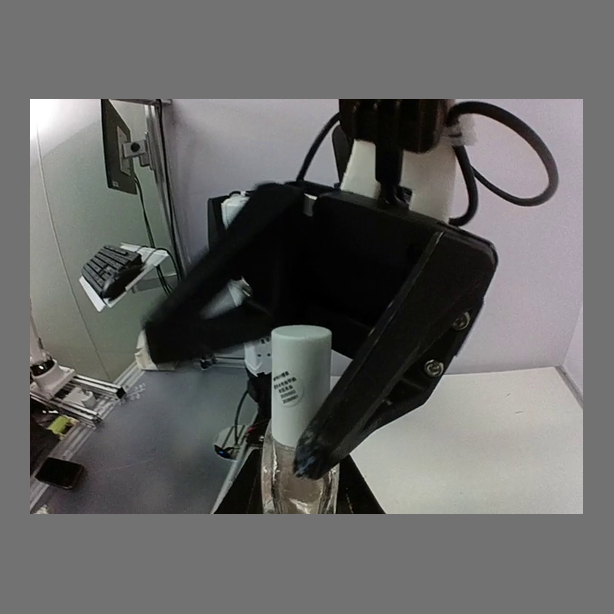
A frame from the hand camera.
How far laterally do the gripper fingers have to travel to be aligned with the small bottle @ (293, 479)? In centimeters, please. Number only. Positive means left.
0.4
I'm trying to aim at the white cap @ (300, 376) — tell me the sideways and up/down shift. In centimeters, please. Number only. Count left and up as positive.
0.2, 3.6
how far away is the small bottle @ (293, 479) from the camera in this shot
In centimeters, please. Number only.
7.4
